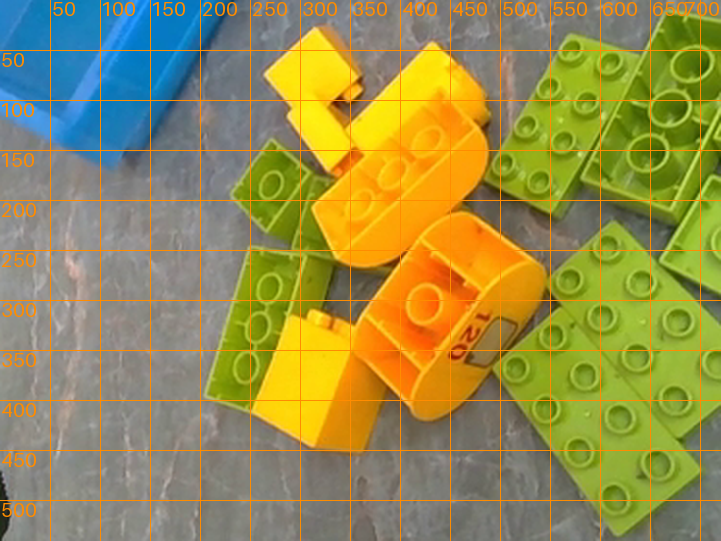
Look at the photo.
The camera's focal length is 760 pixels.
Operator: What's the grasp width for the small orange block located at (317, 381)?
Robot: about 4.3cm
